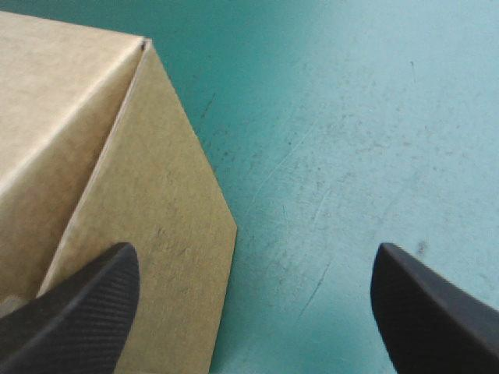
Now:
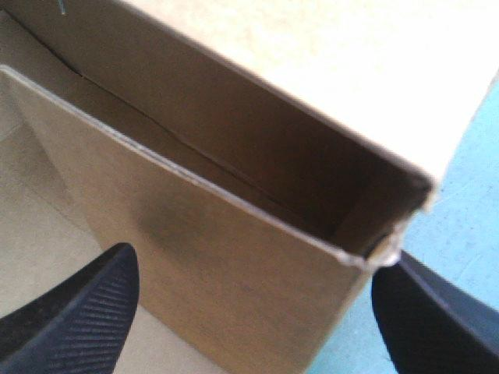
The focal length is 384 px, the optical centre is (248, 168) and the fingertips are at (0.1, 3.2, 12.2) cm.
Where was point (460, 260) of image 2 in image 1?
[314, 200]
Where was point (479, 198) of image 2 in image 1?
[322, 139]
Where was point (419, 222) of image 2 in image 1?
[275, 179]
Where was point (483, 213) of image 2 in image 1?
[326, 153]
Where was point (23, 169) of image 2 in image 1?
out of view
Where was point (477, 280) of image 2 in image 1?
[331, 213]
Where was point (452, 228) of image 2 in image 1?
[303, 174]
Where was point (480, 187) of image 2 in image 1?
[321, 129]
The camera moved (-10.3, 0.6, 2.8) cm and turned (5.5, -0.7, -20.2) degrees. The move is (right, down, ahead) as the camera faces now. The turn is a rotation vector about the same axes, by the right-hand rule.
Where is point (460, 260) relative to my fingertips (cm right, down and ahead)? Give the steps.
Same point in image 1: (314, 200)
Lens distortion: small
Corrected for the turn = (314, 200) rotated by (-5.5, 0.7, 20.2) degrees = (298, 259)
Shift in x = 298 - 460 = -162 px
Pixels from centre = 298 - 248 = 50 px
Depth = (focal length * move right - pixels from centre * move ahead) / shift = (384 * (-10.3) - 50 * 2.8) / (-162) = (-3955.2 - 140) / (-162) = -4095.2 / (-162) = 25.3 cm
Right of the camera ~ 13.8 cm
Down from the camera ~ 6.0 cm
Offset = (right, down, depth) - fingertips = (13.8, 6.0, 25.3) - (0.1, 3.2, 12.2) = (13.7, 2.8, 13.1) cm
Between the fingers? no
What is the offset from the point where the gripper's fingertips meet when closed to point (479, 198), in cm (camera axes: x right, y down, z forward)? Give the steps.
Same point in image 1: (322, 139)
Lens distortion: small
Corrected for the turn = (322, 139) rotated by (-5.5, 0.7, 20.2) degrees = (326, 203)
Shift in x = 326 - 479 = -153 px
Pixels from centre = 326 - 248 = 78 px
Depth = (focal length * move right - pixels from centre * move ahead) / shift = (384 * (-10.3) - 78 * 2.8) / (-153) = (-3955.2 - 218.4) / (-153) = -4173.6 / (-153) = 27.3 cm
Right of the camera ~ 16.2 cm
Down from the camera ~ 2.1 cm
Offset = (right, down, depth) - fingertips = (16.2, 2.1, 27.3) - (0.1, 3.2, 12.2) = (16.1, -1.1, 15.1) cm
Between the fingers? no
